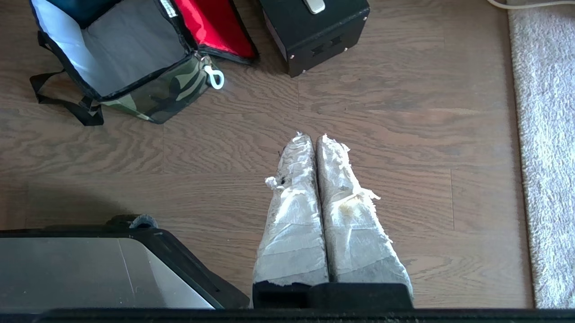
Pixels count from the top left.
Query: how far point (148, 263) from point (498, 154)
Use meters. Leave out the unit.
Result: 0.682
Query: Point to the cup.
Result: No cup visible
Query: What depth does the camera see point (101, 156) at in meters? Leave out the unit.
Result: 0.654
